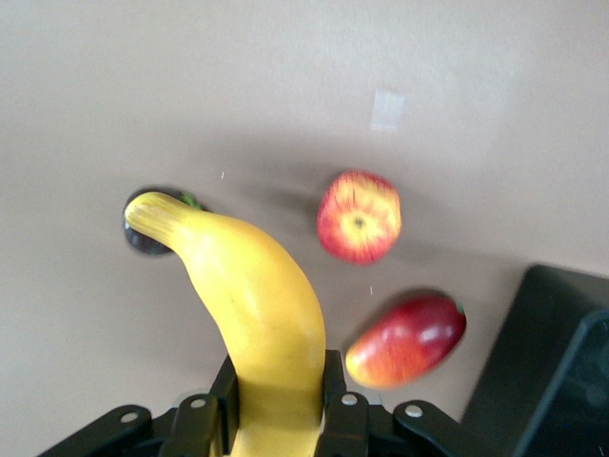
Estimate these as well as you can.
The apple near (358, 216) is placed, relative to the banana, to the right in this shot.
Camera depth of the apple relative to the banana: farther.
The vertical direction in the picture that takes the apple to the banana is down.
